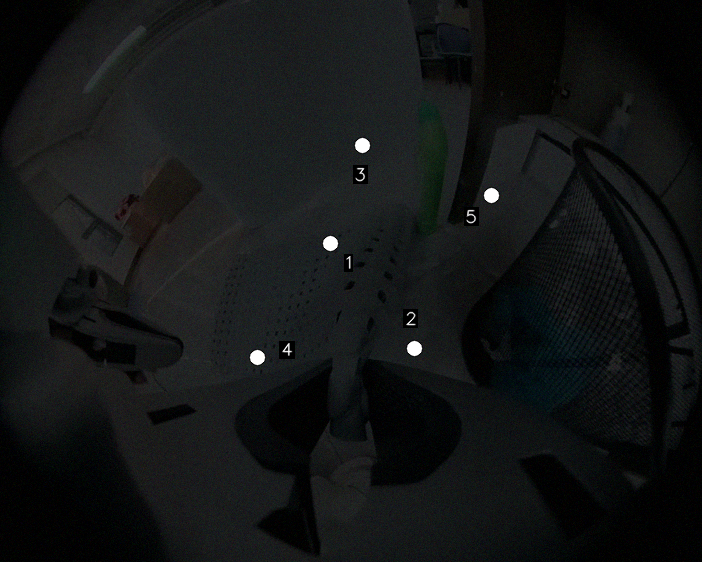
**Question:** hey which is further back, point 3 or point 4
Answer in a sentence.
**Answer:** Of point 3 and point 4, the camera is farther from point 3.

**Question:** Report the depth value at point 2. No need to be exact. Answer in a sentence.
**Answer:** Seen from the camera, point 2 lies at a depth of 25 cm.

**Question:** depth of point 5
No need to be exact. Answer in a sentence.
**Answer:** The camera depth at point 5 is 32 cm.

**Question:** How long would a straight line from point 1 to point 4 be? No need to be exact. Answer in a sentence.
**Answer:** The straight-line distance between point 1 and point 4 is 31 cm.

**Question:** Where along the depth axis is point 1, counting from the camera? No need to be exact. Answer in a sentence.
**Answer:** Looking through the camera, point 1 is about 39 cm away.

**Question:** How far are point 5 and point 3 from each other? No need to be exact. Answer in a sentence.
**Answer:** In the real scene, point 5 and point 3 are separated by 40 cm, point to point.

